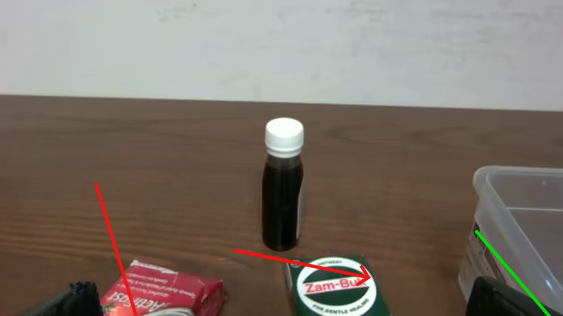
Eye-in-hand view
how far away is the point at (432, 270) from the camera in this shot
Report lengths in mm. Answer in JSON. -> {"value_mm": 327}
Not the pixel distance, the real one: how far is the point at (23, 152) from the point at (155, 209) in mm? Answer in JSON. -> {"value_mm": 228}
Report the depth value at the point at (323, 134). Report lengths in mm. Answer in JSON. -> {"value_mm": 534}
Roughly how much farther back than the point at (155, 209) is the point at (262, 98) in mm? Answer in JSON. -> {"value_mm": 232}
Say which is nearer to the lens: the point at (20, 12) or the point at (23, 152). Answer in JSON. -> {"value": "point at (23, 152)"}
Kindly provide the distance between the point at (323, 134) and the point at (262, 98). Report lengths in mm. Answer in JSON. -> {"value_mm": 139}
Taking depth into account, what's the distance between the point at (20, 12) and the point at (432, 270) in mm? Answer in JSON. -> {"value_mm": 655}
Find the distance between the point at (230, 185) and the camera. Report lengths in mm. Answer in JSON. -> {"value_mm": 428}
